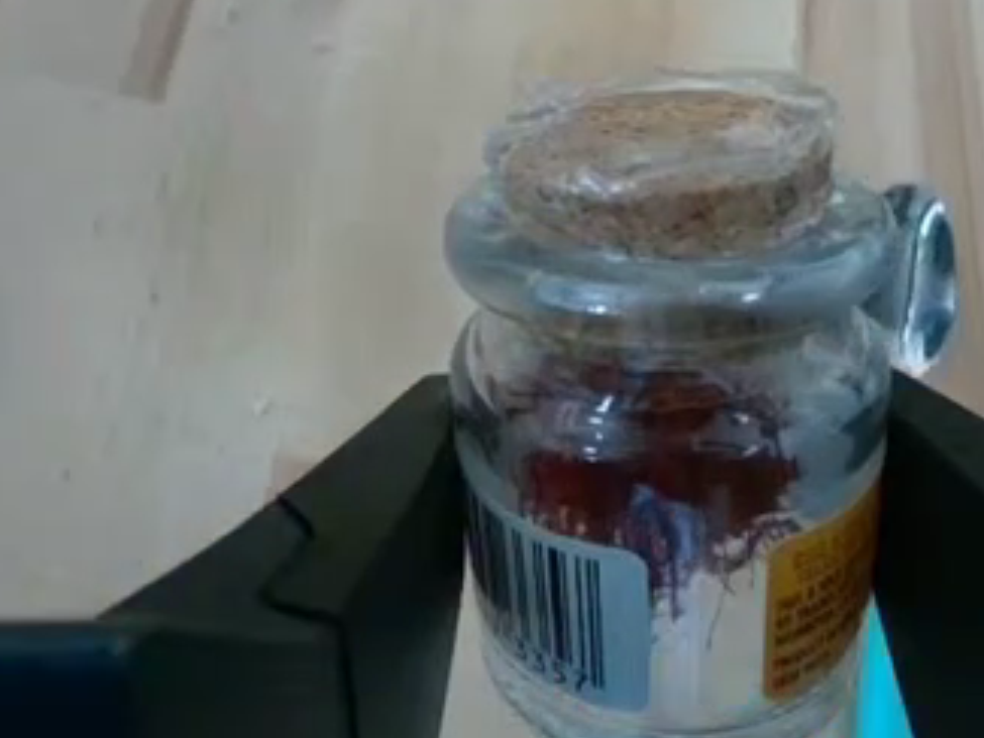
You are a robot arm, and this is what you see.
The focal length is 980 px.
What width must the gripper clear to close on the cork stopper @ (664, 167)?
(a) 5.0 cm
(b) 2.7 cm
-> (b) 2.7 cm
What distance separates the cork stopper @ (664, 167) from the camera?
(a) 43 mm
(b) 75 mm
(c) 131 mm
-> (b) 75 mm
